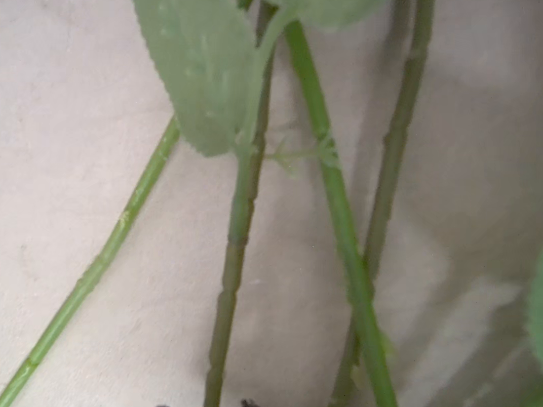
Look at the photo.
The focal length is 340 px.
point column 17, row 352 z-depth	0.116 meters
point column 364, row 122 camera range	0.103 meters
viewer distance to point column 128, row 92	0.117 meters
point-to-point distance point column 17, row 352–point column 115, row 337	0.048 meters
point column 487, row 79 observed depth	0.099 meters
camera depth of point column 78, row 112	0.120 meters
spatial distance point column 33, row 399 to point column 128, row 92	0.116 meters
